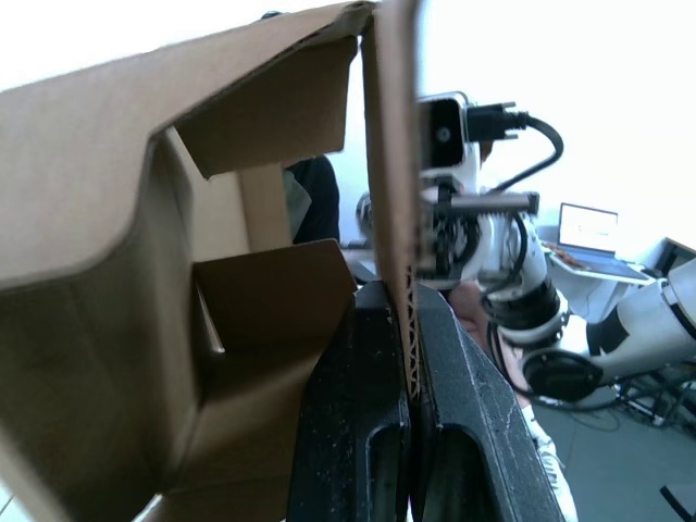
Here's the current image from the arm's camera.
Query: Check whether the distance from the camera to point [514, 323] is below 0.7 metres.
Result: Yep
Query: the camera and point [233, 85] more than 0.12 metres apart?
Result: Nope
Query: What's the depth to point [194, 399]? Report lengths in metres. No need to be exact. Leave out the unit.
Result: 0.15
